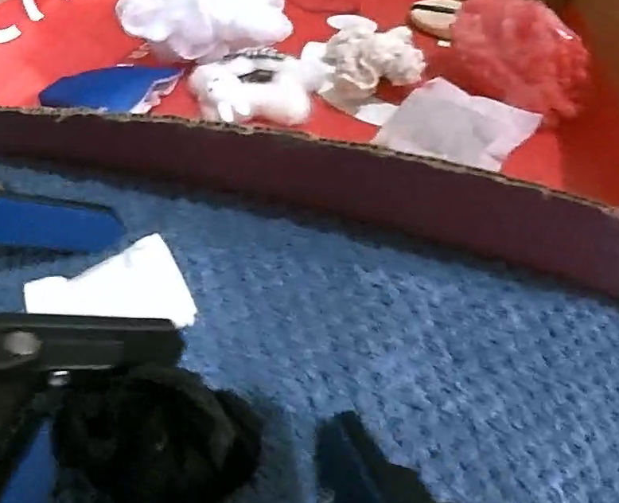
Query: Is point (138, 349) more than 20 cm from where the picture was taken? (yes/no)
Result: no
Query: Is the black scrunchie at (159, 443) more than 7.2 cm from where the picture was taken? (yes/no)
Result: yes
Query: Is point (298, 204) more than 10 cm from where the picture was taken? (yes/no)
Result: yes
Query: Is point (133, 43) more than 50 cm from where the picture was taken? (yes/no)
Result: no
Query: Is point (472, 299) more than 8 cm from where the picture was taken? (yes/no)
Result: yes
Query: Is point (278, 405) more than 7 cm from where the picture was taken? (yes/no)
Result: yes
